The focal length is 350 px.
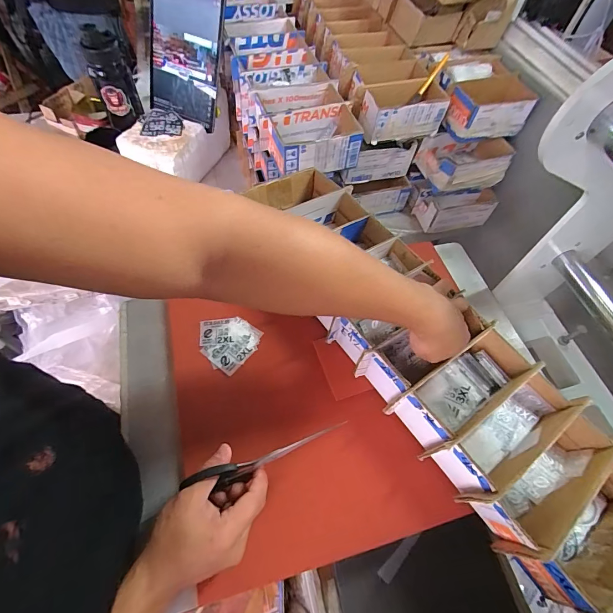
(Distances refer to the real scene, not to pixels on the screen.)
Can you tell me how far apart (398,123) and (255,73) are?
0.973ft

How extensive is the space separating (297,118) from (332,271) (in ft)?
1.607

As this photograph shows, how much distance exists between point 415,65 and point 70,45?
3.676 feet

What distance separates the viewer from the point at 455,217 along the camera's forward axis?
78.2 centimetres

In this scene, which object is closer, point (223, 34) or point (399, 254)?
point (399, 254)

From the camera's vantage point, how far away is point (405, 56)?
76.3cm

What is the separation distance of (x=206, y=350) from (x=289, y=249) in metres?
0.289

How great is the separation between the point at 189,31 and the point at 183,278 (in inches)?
29.09

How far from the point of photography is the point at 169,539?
0.319 metres

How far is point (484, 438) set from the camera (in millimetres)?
423

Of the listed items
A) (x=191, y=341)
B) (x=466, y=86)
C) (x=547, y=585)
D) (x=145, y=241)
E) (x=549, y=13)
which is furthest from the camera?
(x=549, y=13)

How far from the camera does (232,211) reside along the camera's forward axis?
229 millimetres

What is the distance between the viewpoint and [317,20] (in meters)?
0.824

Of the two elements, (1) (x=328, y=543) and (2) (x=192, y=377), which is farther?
(2) (x=192, y=377)

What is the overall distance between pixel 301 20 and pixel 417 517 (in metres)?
1.157

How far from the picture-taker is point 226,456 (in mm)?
365

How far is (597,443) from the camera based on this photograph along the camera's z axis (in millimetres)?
408

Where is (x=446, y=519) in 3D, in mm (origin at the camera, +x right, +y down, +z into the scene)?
(160, 243, 397)

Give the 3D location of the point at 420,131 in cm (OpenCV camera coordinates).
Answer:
(23.5, -36.0, 71.6)

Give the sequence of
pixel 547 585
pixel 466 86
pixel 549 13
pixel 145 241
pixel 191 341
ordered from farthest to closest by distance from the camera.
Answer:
pixel 549 13 > pixel 466 86 > pixel 191 341 > pixel 547 585 > pixel 145 241

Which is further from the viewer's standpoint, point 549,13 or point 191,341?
point 549,13

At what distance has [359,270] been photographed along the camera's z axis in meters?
0.293

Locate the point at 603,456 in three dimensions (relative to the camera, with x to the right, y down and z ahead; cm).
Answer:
(32.9, 16.7, 38.5)
